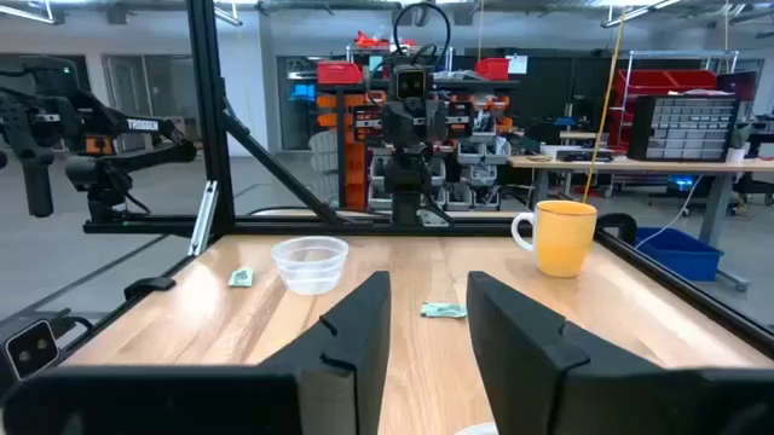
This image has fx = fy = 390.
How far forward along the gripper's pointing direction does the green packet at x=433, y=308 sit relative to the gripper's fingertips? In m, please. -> Approx. 0.319 meters.
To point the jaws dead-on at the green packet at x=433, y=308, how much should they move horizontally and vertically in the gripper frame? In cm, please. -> It's 4.4 centimeters right and 21.8 centimeters down in the gripper's frame.
